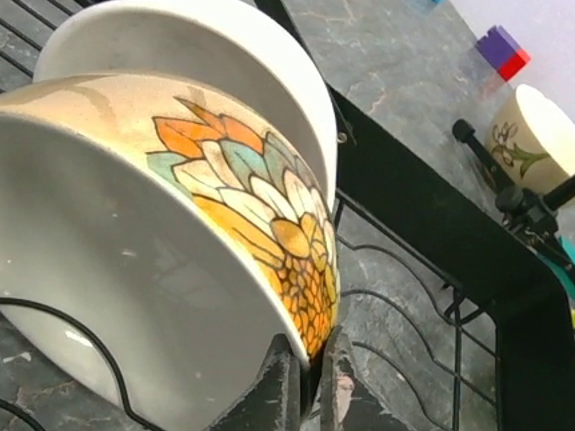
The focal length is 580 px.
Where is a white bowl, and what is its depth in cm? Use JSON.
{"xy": [184, 32], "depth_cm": 15.8}
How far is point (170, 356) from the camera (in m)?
0.189
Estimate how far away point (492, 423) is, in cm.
33.7
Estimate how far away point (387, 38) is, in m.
0.548
